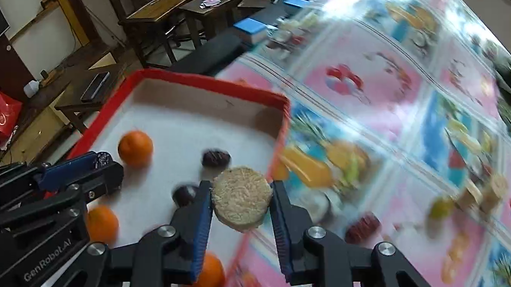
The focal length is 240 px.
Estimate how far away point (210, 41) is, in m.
0.36
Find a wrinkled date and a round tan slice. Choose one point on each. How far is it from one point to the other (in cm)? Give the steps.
Wrinkled date: at (211, 157), depth ≈ 20.4 cm
Round tan slice: at (241, 192), depth ≈ 10.4 cm
Gap in the image plane ≈ 2.5 cm
Depth gap = 20.4 - 10.4 = 10.0 cm
Total distance = sqrt(gap in the image plane^2 + depth gap^2) = sqrt(2.5^2 + 10.0^2) = 10.3 cm
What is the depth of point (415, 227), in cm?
15.0
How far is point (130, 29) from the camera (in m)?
1.38
